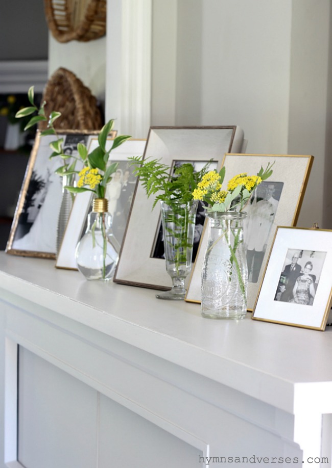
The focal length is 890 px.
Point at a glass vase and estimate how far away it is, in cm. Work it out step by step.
Position in the image: (224, 267)
Opposite edges: (223, 317), (228, 211)
Apparent size = sqrt((228 - 223)**2 + (317 - 211)**2) = 106 px
Physical size ~ 12.3 cm
Distance = focal length * physical size / apparent size = 890 * 12.3 / 106 = 103.3 cm
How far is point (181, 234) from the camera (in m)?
1.136
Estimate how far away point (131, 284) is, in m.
1.222
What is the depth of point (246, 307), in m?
1.053
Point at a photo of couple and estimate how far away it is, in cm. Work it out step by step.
Position in the image: (300, 277)
Opposite edges: (289, 302), (311, 251)
Apparent size = sqrt((311 - 289)**2 + (302 - 251)**2) = 56 px
Physical size ~ 6.2 cm
Distance = focal length * physical size / apparent size = 890 * 6.2 / 56 = 98.5 cm
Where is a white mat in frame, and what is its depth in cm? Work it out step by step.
Position in the image: (142, 206)
Opposite edges: (124, 283), (200, 127)
Apparent size = sqrt((200 - 124)**2 + (283 - 127)**2) = 174 px
Physical size ~ 24.2 cm
Distance = focal length * physical size / apparent size = 890 * 24.2 / 174 = 123.8 cm
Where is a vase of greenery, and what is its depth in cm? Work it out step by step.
Position in the image: (88, 180)
Opposite edges: (31, 86), (111, 276)
Apparent size = sqrt((111 - 31)**2 + (276 - 86)**2) = 206 px
Physical size ~ 29.8 cm
Distance = focal length * physical size / apparent size = 890 * 29.8 / 206 = 128.7 cm
